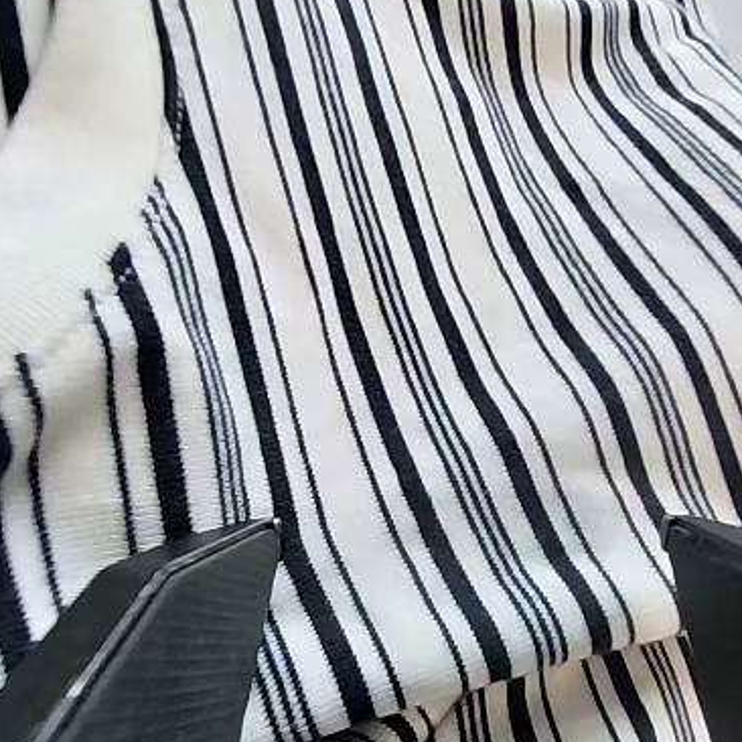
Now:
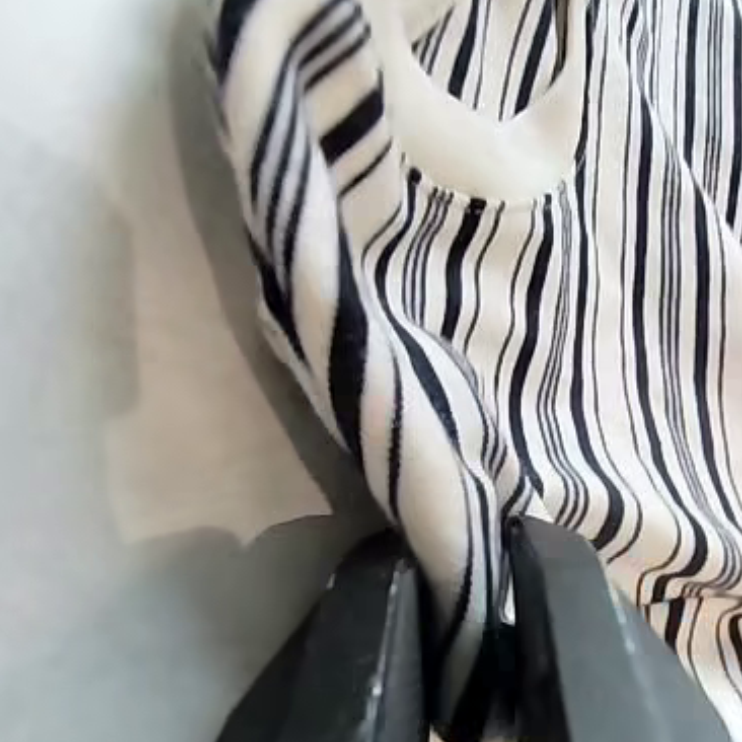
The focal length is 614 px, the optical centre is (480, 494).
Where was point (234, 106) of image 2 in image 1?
out of view
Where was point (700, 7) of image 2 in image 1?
out of view
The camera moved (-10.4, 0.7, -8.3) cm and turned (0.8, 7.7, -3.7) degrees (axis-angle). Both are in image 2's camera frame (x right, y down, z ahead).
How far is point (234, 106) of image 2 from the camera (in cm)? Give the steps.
Same point in image 1: out of view, so can't triangulate
Depth by eye ≈ 7.5 cm
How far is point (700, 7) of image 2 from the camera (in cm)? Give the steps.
Same point in image 1: out of view, so can't triangulate
Depth by eye ≈ 19.7 cm
